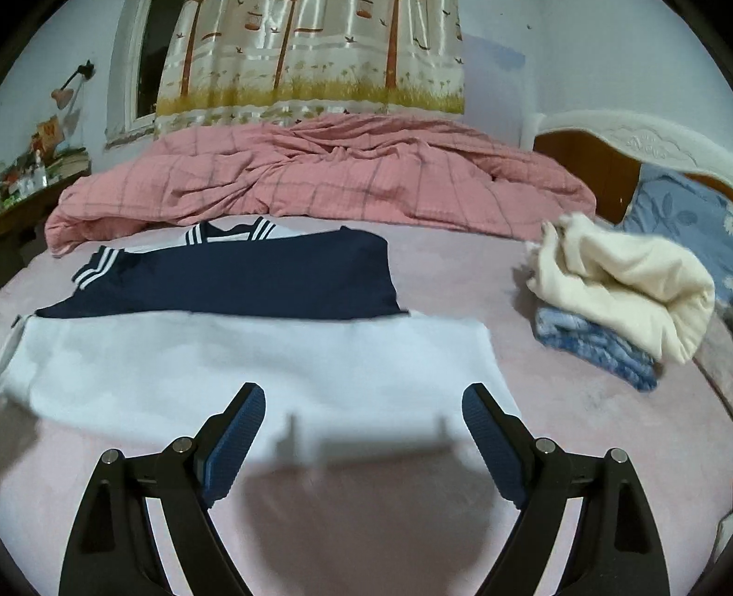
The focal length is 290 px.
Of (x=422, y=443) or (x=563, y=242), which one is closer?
(x=422, y=443)

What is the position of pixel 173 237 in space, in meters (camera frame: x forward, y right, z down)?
(0.493, -0.403, -0.130)

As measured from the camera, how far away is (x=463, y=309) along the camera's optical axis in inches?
13.23

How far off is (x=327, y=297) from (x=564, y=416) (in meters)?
0.276

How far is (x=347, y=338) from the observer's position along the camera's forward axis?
0.791 ft

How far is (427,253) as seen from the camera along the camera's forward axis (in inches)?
18.65

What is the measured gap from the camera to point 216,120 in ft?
2.885

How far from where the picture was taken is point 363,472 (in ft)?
0.514

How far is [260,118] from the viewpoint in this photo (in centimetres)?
98.0

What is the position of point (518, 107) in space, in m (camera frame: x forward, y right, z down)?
(1.069, 0.776, -0.978)

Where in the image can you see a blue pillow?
(685, 221)

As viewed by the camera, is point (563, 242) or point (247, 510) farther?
point (563, 242)

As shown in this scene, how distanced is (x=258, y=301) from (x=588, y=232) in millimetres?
373

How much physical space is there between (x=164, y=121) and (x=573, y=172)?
5.709ft

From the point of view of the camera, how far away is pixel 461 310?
13.21 inches

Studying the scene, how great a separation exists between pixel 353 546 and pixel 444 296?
30.5 cm

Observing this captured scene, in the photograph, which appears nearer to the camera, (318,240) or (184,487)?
(184,487)

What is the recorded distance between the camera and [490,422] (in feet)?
0.275

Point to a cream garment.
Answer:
(624,282)
